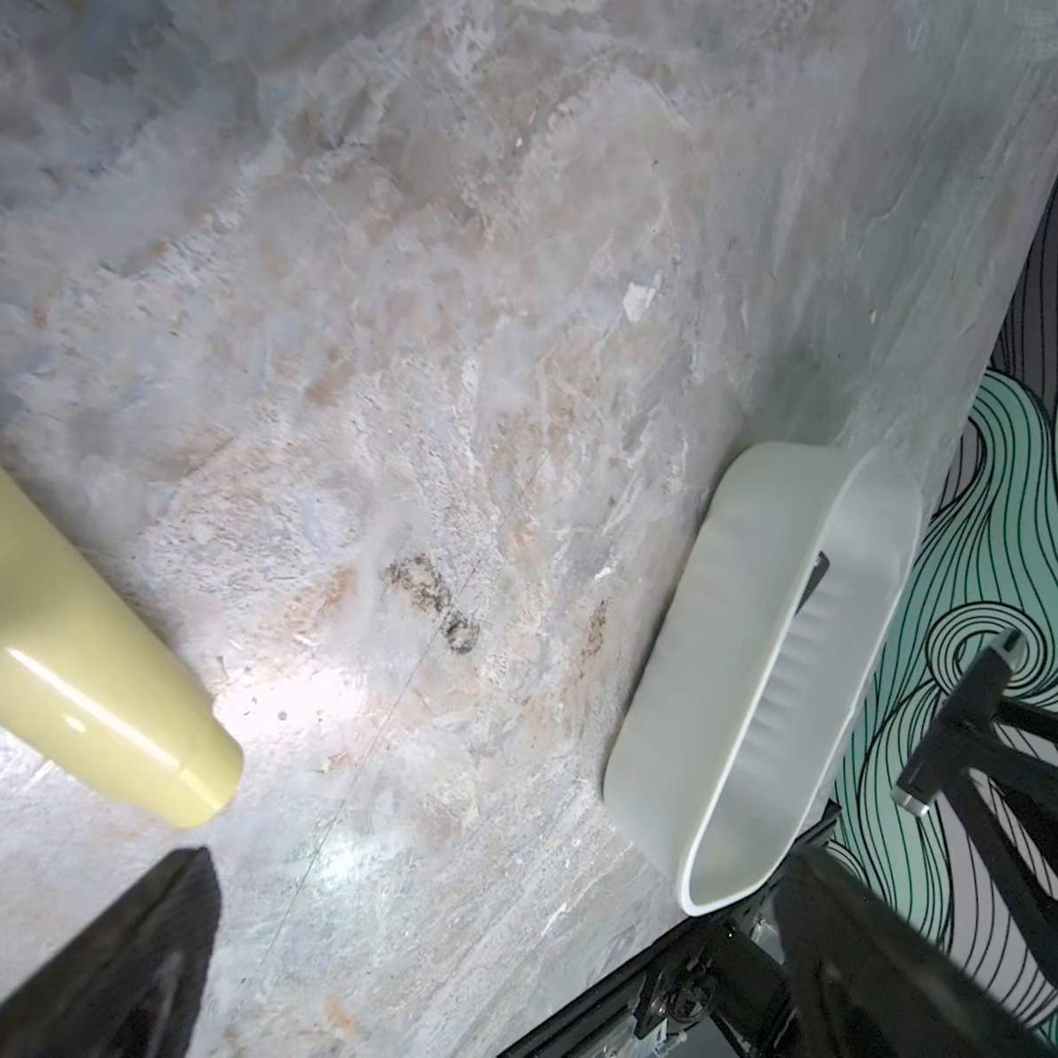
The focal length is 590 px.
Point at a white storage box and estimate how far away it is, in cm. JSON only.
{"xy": [734, 733], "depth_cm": 27.1}
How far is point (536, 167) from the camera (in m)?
0.193
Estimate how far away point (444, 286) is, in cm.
18.4
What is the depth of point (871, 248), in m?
0.361
